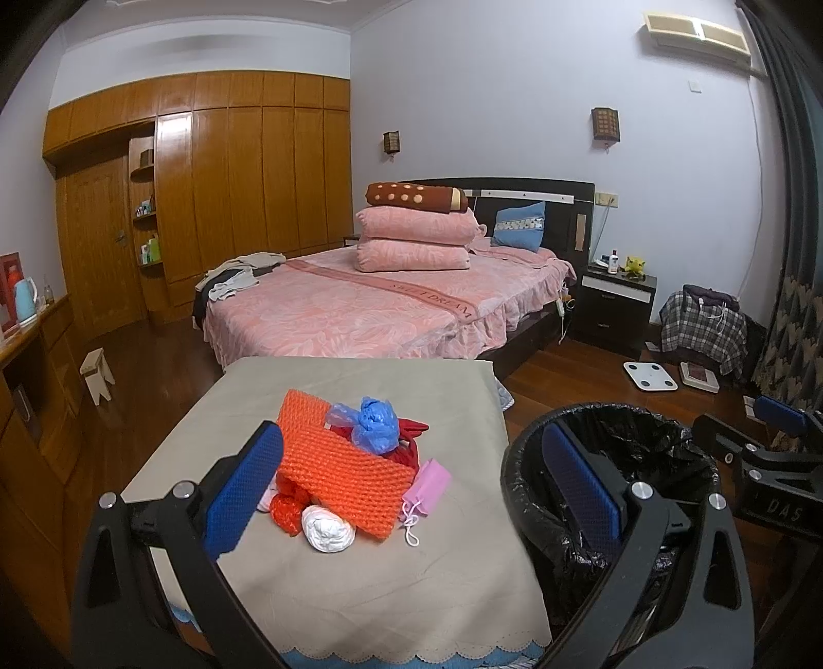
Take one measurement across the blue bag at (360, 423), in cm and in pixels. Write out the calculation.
Actual size ≈ 9.7 cm
Edges: (326, 415), (399, 432)
Apparent size = √((399 − 326)² + (432 − 415)²) = 75 px
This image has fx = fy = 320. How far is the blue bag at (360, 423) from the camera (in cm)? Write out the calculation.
Distance from the camera = focal length × actual size / apparent size = 320 × 9.7 / 75 = 41.4 cm
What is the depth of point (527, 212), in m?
1.991
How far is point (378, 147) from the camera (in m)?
3.048
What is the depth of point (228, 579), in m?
0.223
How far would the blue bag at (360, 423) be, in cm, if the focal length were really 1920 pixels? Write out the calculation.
Distance from the camera = focal length × actual size / apparent size = 1920 × 9.7 / 75 = 248.3 cm
